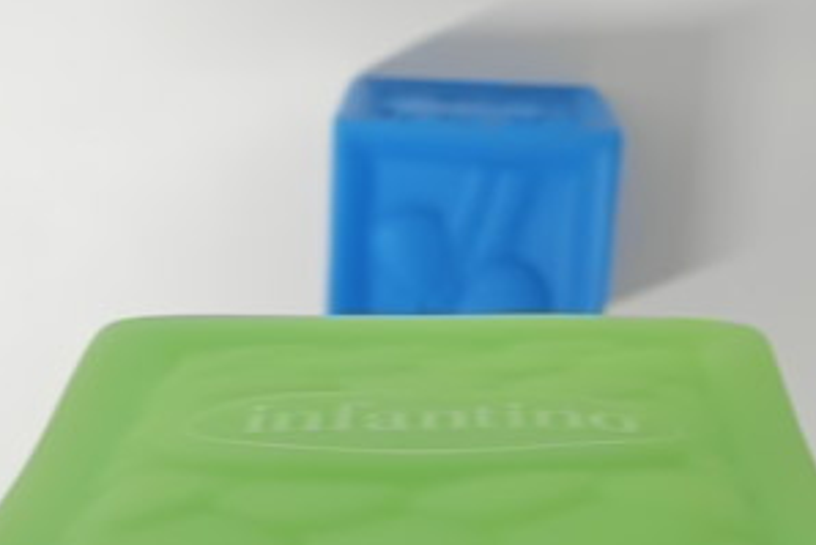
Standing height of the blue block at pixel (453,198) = 2 inches.
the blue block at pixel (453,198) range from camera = 10 inches.
